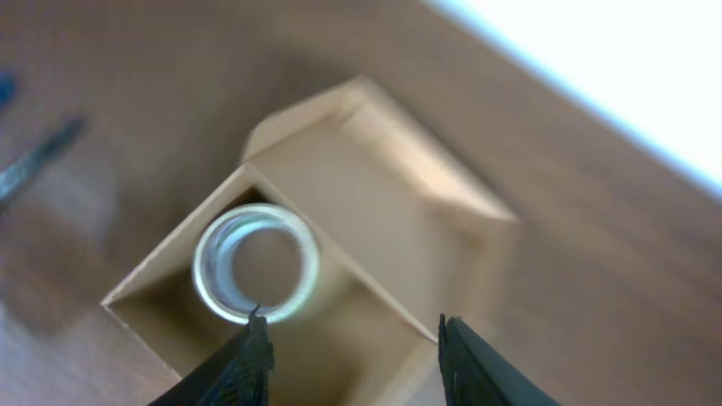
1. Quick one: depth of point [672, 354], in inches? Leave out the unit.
14.5
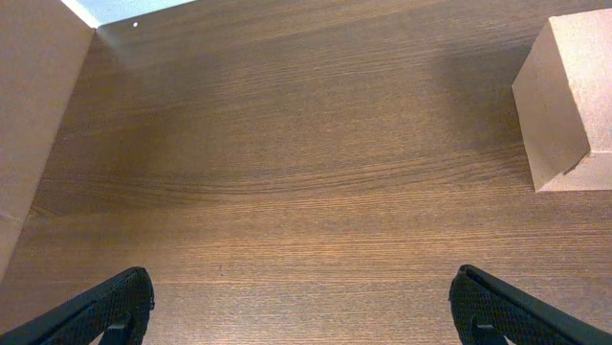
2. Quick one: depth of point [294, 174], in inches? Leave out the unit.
15.5
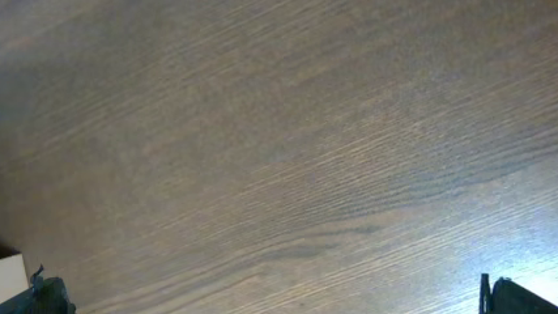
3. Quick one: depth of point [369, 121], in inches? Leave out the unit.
13.4
